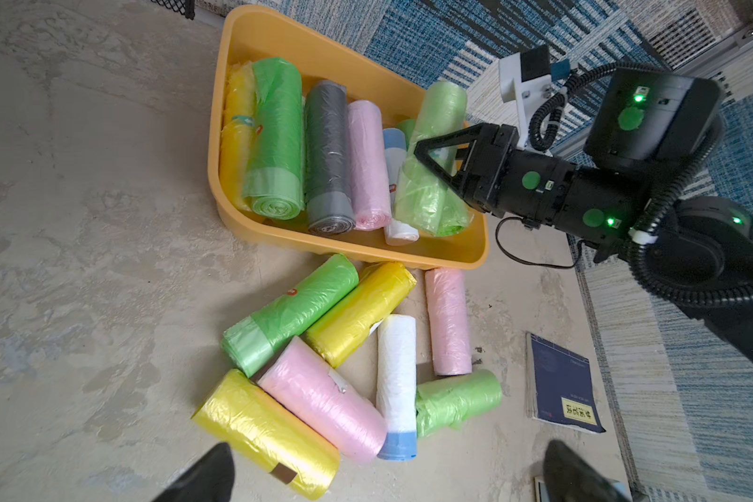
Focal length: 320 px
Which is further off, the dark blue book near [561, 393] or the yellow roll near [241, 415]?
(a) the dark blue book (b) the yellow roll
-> (a)
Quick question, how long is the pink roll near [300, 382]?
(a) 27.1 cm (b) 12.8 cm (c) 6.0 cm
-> (b)
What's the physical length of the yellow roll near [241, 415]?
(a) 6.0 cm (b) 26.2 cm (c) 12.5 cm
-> (c)
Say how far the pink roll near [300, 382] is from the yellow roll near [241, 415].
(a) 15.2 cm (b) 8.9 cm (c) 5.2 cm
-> (c)
